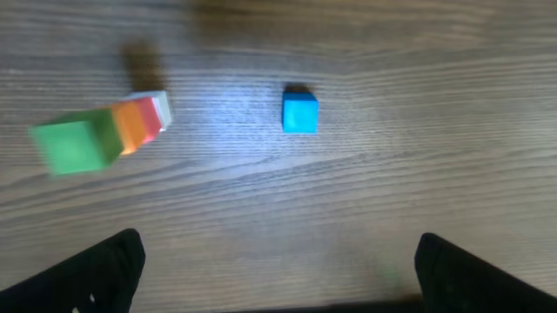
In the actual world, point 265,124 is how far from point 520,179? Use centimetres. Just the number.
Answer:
26.5
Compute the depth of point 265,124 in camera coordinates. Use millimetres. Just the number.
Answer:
245
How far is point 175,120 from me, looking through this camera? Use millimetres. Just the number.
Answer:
239
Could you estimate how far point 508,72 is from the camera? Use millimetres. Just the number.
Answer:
239
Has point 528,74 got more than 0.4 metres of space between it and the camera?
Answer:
no
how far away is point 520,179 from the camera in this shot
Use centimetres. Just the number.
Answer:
28.6
